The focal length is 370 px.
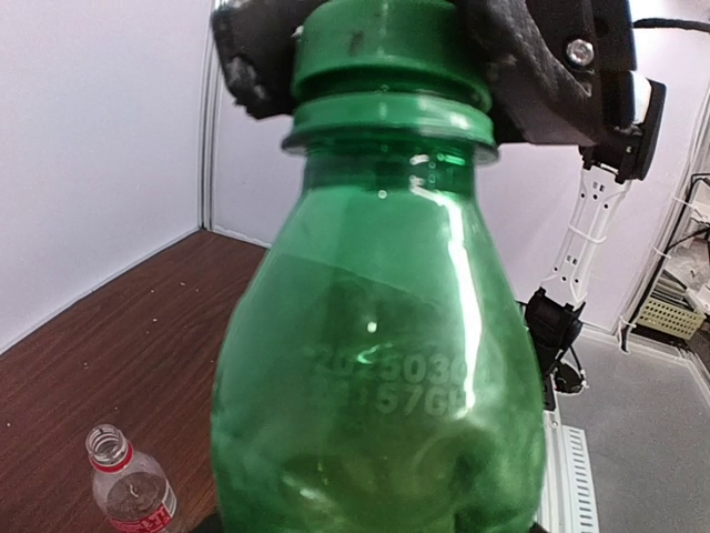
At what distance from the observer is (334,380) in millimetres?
53

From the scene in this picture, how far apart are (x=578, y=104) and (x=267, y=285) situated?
0.073 metres

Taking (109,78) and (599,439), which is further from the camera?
(109,78)

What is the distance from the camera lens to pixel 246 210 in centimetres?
83.6

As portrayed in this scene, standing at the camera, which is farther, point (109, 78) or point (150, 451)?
point (109, 78)

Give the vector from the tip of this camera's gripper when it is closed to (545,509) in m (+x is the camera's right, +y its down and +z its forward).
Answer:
(0.207, 0.213, 0.247)

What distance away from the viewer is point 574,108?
0.063 m

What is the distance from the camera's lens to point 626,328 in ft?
2.217

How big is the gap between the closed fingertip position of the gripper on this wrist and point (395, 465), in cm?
4.9

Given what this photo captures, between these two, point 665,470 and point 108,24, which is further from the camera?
point 108,24

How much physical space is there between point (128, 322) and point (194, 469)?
11.29 inches

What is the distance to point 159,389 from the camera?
1.343 feet

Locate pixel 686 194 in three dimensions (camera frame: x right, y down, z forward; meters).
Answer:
(0.623, -0.161, 0.526)

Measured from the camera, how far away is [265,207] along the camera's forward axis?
32.14 inches

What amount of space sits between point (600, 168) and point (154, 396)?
62.0cm

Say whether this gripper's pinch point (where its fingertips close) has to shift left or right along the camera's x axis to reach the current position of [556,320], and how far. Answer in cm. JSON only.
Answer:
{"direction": "right", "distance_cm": 27.0}

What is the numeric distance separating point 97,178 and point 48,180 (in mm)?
104

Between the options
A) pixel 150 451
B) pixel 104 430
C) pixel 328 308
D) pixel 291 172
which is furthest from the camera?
pixel 291 172

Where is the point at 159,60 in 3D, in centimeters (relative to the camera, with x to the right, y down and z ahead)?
(-39.6, -41.9, 56.1)

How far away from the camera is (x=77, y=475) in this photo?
274 millimetres

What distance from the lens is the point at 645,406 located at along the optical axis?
50.7 centimetres

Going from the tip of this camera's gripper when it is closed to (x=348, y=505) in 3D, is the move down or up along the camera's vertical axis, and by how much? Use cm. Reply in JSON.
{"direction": "up", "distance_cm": 1.7}

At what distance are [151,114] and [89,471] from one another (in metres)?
0.622

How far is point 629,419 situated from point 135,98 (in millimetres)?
1030

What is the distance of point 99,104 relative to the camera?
471 mm

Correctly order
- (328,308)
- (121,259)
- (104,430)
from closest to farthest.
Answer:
(328,308) < (104,430) < (121,259)

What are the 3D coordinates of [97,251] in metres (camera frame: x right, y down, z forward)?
(-0.489, -0.048, 0.561)
